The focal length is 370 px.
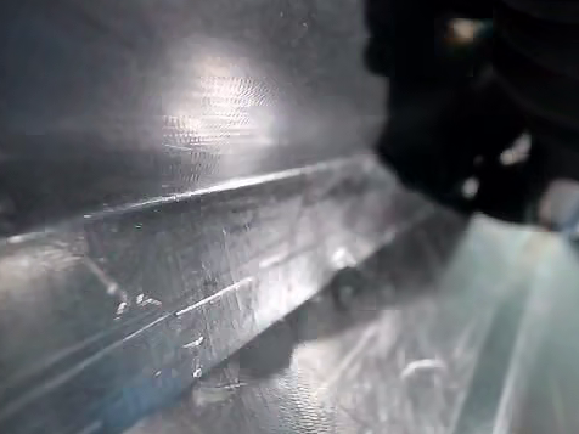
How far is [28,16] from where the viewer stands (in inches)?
1.89

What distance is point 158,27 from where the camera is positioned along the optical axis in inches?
2.20

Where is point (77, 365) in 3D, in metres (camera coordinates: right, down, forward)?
(-0.029, 0.020, 0.054)

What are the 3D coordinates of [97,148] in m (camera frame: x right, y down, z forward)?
(-0.030, -0.011, 0.063)

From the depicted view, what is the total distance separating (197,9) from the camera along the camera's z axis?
0.056m

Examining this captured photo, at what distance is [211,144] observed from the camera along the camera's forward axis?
0.075m

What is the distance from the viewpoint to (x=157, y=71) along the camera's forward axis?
0.199ft

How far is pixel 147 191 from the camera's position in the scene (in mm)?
71

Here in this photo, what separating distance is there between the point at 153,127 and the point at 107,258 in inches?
0.91

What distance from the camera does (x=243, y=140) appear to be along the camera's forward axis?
80 millimetres

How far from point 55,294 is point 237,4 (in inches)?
2.00

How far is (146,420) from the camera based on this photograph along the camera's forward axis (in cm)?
5.5

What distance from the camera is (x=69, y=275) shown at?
60 mm

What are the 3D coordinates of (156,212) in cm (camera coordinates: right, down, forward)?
(-2.4, -0.1, 7.2)

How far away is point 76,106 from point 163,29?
0.017 meters
